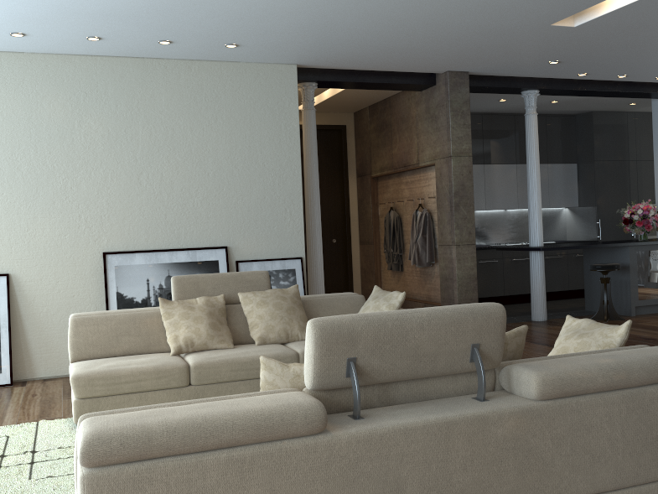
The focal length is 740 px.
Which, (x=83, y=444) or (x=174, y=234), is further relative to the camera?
(x=174, y=234)

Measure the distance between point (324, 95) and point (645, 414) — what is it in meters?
7.69

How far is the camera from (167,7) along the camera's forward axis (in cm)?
570

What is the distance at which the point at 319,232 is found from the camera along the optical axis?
8279 mm

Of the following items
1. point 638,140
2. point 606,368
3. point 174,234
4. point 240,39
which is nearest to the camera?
point 606,368

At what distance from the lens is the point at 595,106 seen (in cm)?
1131

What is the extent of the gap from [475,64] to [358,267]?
13.2ft

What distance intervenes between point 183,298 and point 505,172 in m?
7.22

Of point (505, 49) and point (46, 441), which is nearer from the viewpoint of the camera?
point (46, 441)

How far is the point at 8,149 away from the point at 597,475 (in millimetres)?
5915

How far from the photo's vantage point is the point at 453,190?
329 inches

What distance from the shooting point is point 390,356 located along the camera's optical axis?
2.67 metres

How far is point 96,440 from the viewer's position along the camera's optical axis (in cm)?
218

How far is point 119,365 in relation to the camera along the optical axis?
518 cm

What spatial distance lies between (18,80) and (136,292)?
86.8 inches

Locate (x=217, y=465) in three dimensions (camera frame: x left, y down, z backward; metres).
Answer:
(0.34, 0.66, -2.29)

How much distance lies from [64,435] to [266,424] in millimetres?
2954

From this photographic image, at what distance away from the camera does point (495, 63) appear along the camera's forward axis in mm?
8032

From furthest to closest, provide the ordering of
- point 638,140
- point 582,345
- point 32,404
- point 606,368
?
point 638,140, point 32,404, point 582,345, point 606,368

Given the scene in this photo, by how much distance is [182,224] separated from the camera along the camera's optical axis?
7365mm

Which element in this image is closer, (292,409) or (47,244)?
(292,409)

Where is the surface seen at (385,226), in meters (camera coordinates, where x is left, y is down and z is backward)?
(-0.79, -0.29, -10.25)

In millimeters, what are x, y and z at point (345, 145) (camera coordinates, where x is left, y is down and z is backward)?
(-252, -1510, -11042)
